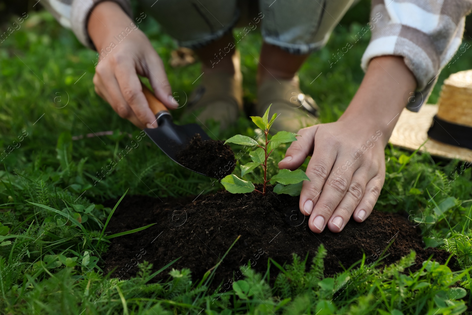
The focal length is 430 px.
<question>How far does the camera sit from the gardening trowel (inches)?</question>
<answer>about 26.7 inches</answer>
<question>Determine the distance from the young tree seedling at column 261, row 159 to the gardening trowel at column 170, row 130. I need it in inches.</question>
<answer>about 7.0 inches</answer>
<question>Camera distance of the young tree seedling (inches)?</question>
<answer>about 22.7 inches</answer>
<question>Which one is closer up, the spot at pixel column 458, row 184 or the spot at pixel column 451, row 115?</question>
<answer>the spot at pixel column 458, row 184</answer>
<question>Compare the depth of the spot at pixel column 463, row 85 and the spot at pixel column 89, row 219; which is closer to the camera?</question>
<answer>the spot at pixel column 89, row 219</answer>
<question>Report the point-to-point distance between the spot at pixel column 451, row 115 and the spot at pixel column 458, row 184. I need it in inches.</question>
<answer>about 7.0 inches</answer>
